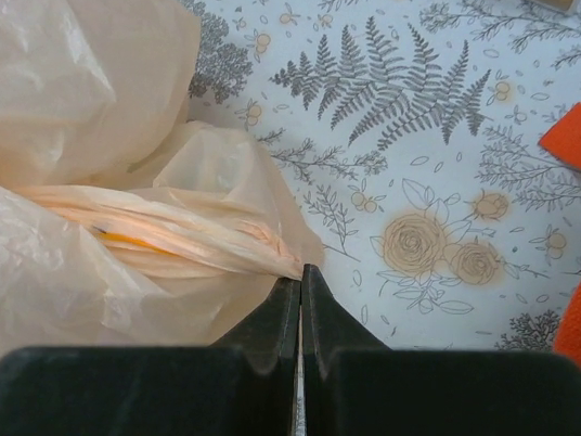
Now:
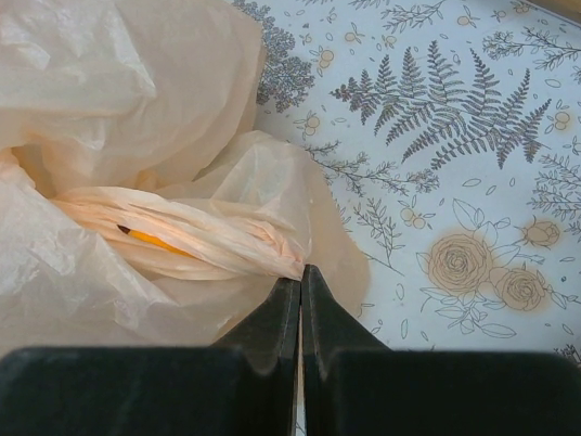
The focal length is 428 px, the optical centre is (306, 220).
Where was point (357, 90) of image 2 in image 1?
[297, 74]
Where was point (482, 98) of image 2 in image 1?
[424, 73]
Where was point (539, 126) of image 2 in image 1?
[481, 98]
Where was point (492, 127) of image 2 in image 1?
[435, 102]
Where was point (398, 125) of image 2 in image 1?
[341, 107]
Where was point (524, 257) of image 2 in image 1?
[475, 231]
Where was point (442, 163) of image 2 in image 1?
[389, 143]
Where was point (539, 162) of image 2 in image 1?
[483, 134]
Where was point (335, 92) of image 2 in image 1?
[275, 78]
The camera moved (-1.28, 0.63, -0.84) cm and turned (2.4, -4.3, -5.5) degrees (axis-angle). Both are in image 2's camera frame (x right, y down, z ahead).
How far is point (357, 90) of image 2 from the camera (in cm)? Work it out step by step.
In image 1: (297, 74)
Lens distortion: small
Without the rotation = (297, 74) rotated by (-2.4, 4.3, 5.5) degrees = (342, 95)
Disparity in x = 342 - 357 = -15 px
Pixels from centre = 342 - 306 = 36 px
Depth = (focal length × move right - pixels from centre × move ahead) / disparity = (428 × (-1.28) - 36 × (-0.84)) / (-15) = (-547.84 - (-30.24)) / (-15) = -517.6 / (-15) = 34.5 cm
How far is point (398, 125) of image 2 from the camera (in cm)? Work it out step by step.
In image 1: (341, 107)
Lens distortion: small
Without the rotation = (341, 107) rotated by (-2.4, 4.3, 5.5) degrees = (383, 130)
Disparity in x = 383 - 398 = -15 px
Pixels from centre = 383 - 306 = 77 px
Depth = (focal length × move right - pixels from centre × move ahead) / disparity = (428 × (-1.28) - 77 × (-0.84)) / (-15) = (-547.84 - (-64.68)) / (-15) = -483.16 / (-15) = 32.2 cm
